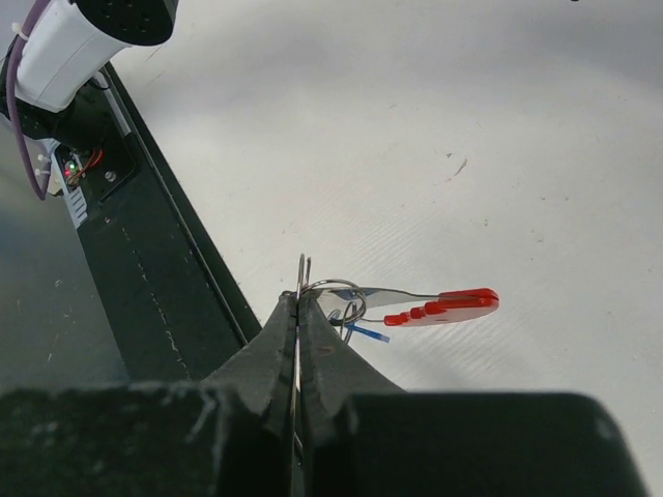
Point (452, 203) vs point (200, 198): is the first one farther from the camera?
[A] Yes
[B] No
B
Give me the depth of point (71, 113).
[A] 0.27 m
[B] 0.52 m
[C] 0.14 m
B
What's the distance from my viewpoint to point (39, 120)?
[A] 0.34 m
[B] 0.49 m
B
